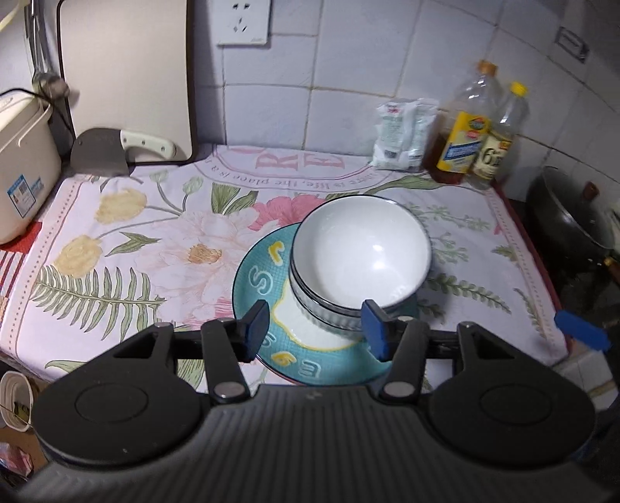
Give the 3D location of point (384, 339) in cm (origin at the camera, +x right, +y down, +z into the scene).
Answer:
(2.8, 3.9, 10.5)

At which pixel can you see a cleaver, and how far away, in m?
[101, 153], 0.419 m

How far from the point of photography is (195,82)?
0.42 m

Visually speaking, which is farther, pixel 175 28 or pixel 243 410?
pixel 175 28

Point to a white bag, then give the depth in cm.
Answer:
[403,136], 47.9 cm

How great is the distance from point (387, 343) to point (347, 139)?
49.3cm

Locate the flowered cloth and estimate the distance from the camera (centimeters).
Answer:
[136, 240], 36.7 centimeters

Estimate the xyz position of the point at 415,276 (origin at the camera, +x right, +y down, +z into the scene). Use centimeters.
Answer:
(8.6, 3.2, 22.9)

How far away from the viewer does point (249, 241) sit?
15.42 inches

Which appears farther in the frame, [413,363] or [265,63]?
[265,63]

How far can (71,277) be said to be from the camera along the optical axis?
1.017 feet

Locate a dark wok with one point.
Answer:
[570,217]

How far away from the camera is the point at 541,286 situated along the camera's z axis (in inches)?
15.84

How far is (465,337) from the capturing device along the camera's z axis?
83 mm

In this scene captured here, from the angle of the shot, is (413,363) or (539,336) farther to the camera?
(539,336)

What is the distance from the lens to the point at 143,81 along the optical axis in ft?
1.20

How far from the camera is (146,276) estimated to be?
1.100 feet

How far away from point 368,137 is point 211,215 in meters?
0.33

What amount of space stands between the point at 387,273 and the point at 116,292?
13.12 inches

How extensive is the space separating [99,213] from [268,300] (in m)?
0.33

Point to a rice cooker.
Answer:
(23,166)

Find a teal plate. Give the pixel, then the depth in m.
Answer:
(252, 279), 0.316 m

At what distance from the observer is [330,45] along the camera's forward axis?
1.284ft
